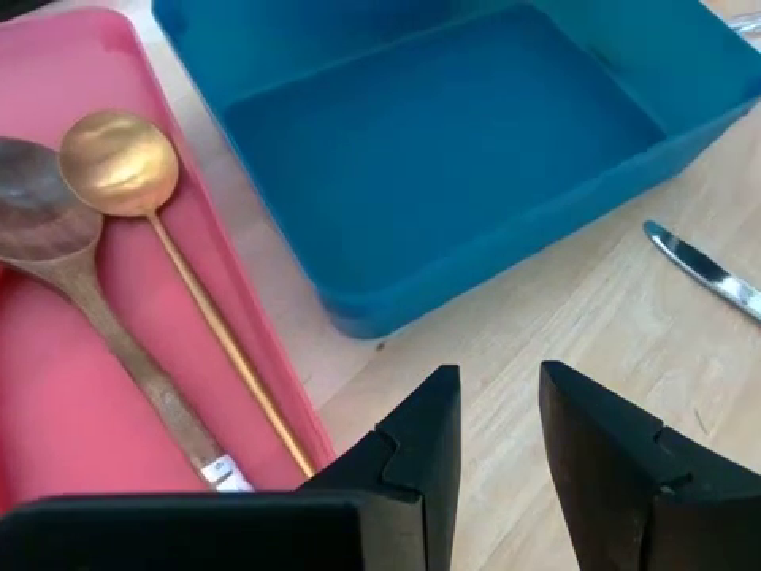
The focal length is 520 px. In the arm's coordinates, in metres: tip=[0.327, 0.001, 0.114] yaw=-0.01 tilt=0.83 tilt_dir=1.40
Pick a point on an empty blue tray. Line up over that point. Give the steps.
Empty blue tray: pixel (460, 143)
Where the gripper would land: (422, 465)
Gap right in the image ≈ 0.019 m
Gap up in the image ≈ 0.179 m
Image right, in the arm's axes = (cos(yaw), sin(yaw)) = (cos(-0.01), sin(-0.01)) = (1.000, -0.010)
Image up, in the arm's axes = (-sin(yaw), cos(yaw)) = (0.010, 1.000)
Move = gap right × image right + gap up × image up = 0.019 × (1.000, -0.010) + 0.179 × (0.010, 1.000) = (0.021, 0.179) m
New position = tip + move = (0.327, 0.001) + (0.021, 0.179) = (0.348, 0.180) m
Length of the move = √(0.021² + 0.179²) = 0.180 m
Lined up already (within 0.02 m)? 0.180 ≥ 0.02, so no
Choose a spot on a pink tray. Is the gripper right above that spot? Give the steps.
Pink tray: pixel (8, 460)
Where the gripper would land: (422, 465)
Gap right in the image ≈ -0.163 m
Gap up in the image ≈ -0.002 m
Image right, in the arm's axes = (cos(yaw), sin(yaw)) = (cos(-0.01), sin(-0.01)) = (1.000, -0.010)
Image up, in the arm's axes = (-sin(yaw), cos(yaw)) = (0.010, 1.000)
Move = gap right × image right + gap up × image up = -0.163 × (1.000, -0.010) + (-0.002) × (0.010, 1.000) = (-0.163, 0.000) m
New position = tip + move = (0.327, 0.001) + (-0.163, 0.000) = (0.164, 0.001) m
Length of the move = √((-0.163)² + 0.000²) = 0.163 m
Lined up (within 0.02 m)? 0.163 ≥ 0.02, so no
